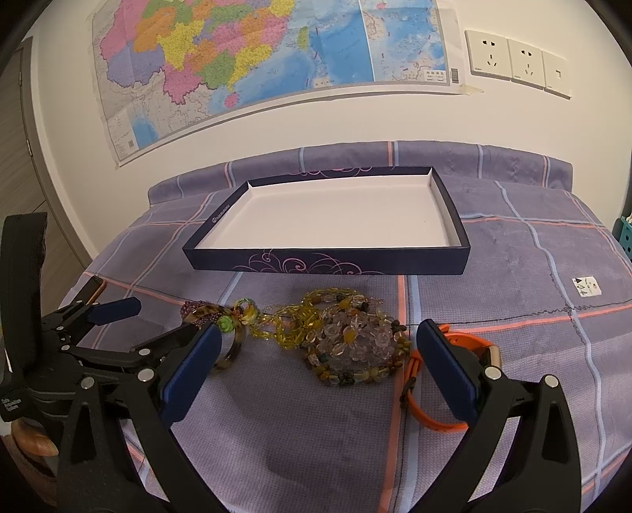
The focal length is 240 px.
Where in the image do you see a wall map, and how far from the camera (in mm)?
(245, 59), 335 mm

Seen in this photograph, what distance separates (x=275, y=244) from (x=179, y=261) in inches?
5.52

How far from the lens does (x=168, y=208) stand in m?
0.452

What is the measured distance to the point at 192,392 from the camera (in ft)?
0.236

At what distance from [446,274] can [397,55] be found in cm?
36.3

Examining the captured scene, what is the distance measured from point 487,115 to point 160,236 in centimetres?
62.4

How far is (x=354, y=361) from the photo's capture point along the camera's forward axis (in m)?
0.143

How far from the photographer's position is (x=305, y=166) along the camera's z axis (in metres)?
0.438

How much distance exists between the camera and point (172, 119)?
1.443 ft

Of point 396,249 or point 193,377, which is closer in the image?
point 193,377

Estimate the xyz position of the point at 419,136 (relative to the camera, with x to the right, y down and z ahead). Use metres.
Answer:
(0.182, -0.213, 0.373)

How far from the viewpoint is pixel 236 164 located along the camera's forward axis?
1.549ft

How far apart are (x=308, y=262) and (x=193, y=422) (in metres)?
0.169

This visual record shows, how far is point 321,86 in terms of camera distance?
1.163 feet

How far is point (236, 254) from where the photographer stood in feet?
0.773

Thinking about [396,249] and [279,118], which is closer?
[396,249]

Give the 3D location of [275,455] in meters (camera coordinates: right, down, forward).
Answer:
(-0.026, 0.121, 0.107)

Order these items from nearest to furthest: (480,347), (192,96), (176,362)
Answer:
1. (176,362)
2. (480,347)
3. (192,96)

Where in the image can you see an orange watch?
(429, 422)
